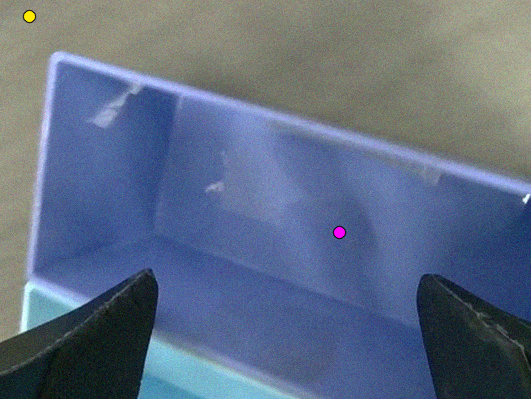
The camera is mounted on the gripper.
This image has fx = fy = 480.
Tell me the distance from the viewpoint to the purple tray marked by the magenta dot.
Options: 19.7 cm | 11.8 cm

19.7 cm

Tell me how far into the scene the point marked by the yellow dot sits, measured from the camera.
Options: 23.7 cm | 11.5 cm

23.7 cm

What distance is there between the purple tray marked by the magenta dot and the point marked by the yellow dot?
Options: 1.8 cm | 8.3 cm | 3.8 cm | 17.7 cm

17.7 cm

